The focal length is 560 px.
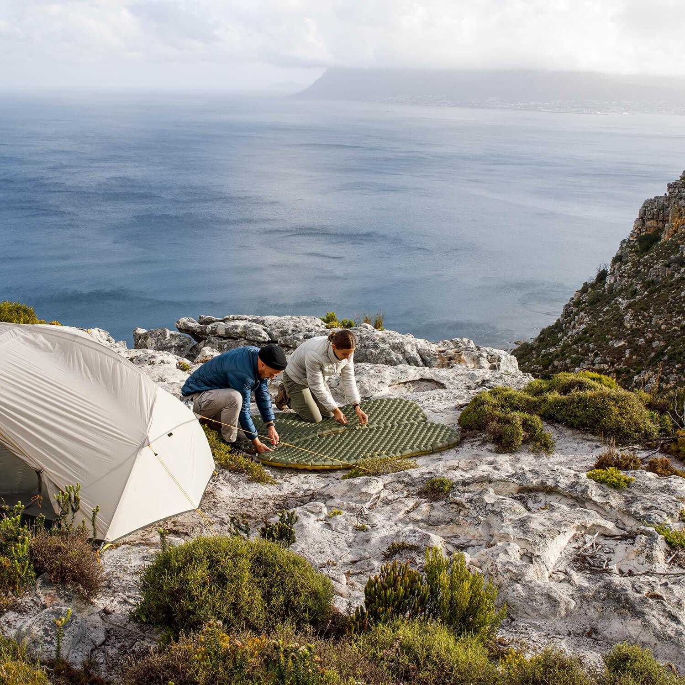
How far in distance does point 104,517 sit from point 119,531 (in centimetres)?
23

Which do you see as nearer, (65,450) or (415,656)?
(415,656)

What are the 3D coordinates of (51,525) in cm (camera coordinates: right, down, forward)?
(-319, 200, 618)

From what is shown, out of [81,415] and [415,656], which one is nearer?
[415,656]

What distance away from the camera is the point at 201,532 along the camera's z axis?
255 inches

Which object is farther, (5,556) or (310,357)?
(310,357)

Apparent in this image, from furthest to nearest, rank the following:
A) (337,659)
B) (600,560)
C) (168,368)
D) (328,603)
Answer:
1. (168,368)
2. (600,560)
3. (328,603)
4. (337,659)

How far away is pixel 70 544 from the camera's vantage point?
5176mm

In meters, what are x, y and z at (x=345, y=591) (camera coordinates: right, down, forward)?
(0.03, 2.32, 5.26)

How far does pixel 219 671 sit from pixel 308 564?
1.66 m

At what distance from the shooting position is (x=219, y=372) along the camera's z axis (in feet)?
27.8

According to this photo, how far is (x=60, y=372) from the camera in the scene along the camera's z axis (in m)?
6.91

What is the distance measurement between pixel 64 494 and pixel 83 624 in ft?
5.47

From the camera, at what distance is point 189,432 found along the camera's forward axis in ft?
24.3

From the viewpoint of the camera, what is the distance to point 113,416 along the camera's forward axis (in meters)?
6.66

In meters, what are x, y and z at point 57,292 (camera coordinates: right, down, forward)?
(-37.19, -6.47, 73.69)

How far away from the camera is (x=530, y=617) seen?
4969 mm

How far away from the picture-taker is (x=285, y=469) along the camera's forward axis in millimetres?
8602

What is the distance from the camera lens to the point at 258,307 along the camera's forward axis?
2876 inches

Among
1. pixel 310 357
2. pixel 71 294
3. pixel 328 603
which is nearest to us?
pixel 328 603

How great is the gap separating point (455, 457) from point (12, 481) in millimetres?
6080

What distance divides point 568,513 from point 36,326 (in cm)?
706

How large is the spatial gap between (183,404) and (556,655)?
18.0 feet
